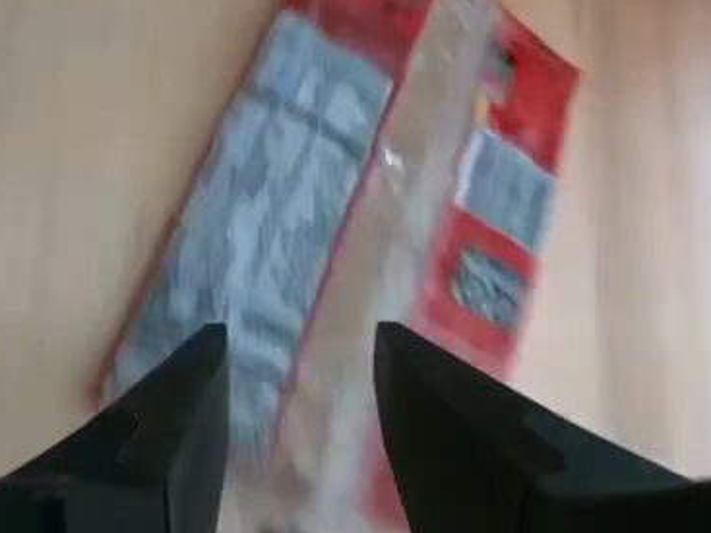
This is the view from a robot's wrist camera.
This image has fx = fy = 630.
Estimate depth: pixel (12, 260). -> Around 12.8 cm
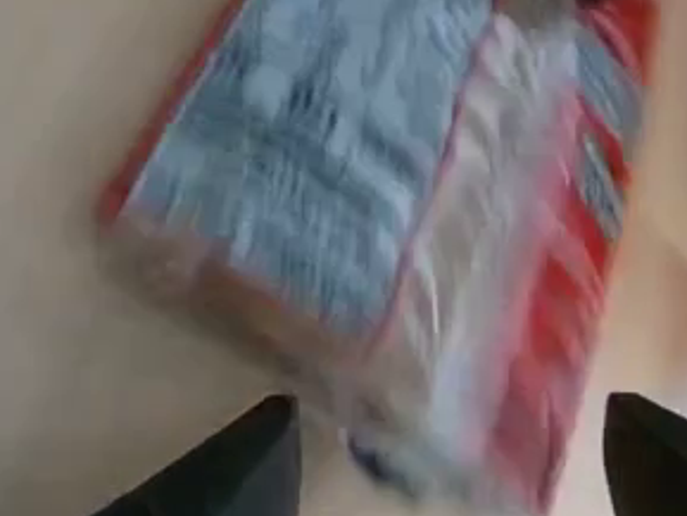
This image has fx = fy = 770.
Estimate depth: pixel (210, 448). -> Around 8.6 cm
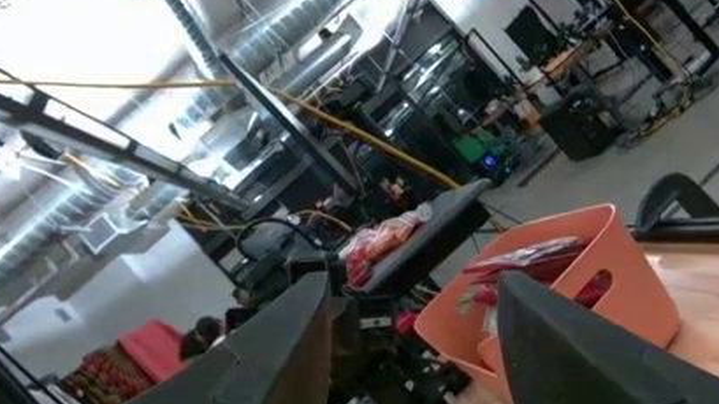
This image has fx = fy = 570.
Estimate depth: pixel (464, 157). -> Around 491.9 cm
